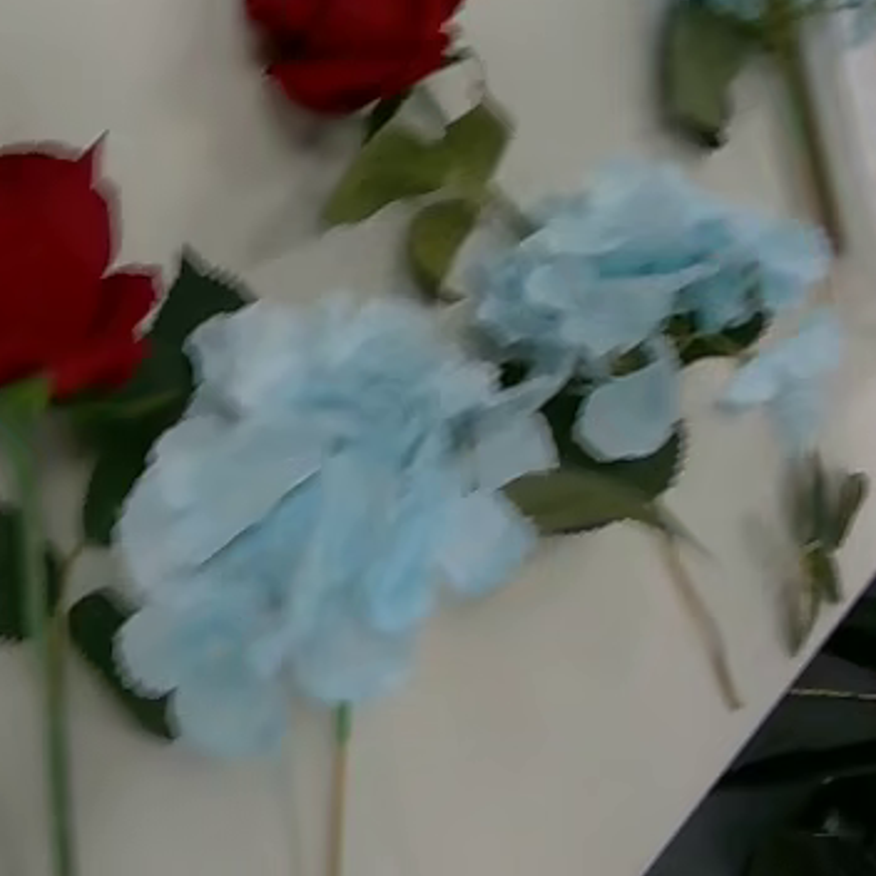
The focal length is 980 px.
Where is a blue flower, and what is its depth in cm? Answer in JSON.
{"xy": [309, 503], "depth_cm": 25.0}
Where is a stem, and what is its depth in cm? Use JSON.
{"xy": [21, 441], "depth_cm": 26.4}
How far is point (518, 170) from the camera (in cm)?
45.3
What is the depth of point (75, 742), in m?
0.291
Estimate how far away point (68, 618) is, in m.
0.288
